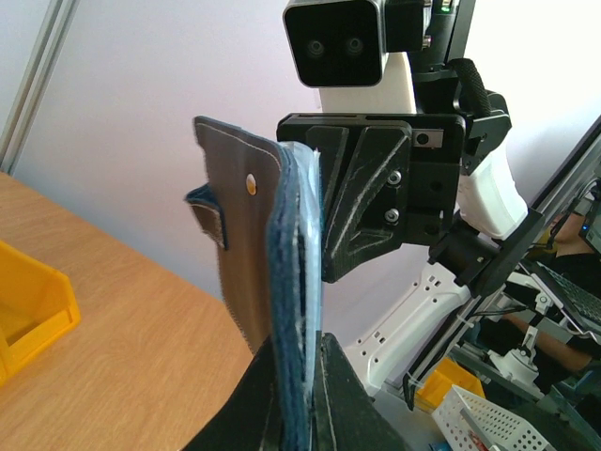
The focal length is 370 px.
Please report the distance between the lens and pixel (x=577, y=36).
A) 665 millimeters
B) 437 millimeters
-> A) 665 millimeters
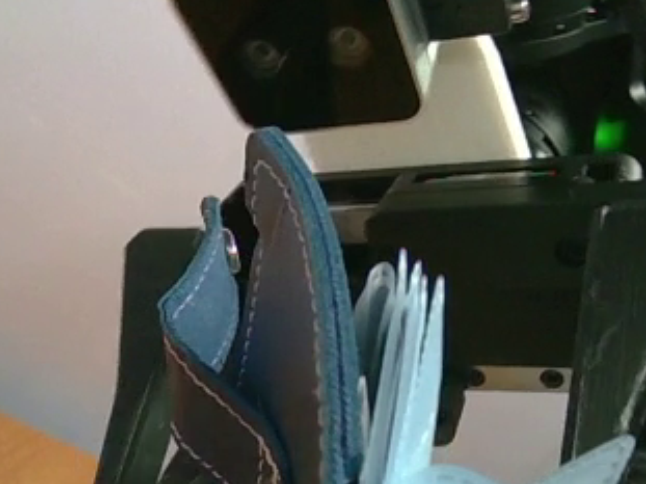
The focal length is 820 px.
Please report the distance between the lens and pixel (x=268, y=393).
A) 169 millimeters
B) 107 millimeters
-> B) 107 millimeters
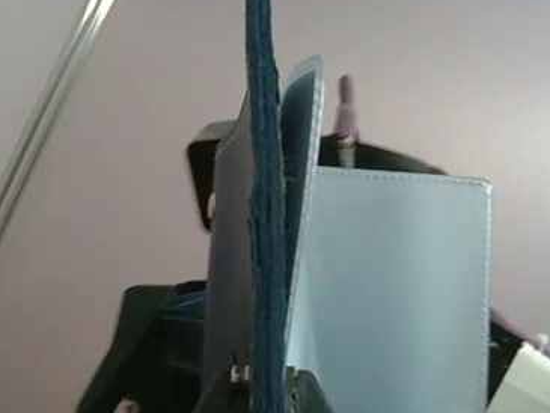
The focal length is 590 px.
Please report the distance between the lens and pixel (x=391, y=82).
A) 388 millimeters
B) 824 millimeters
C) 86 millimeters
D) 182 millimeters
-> B) 824 millimeters
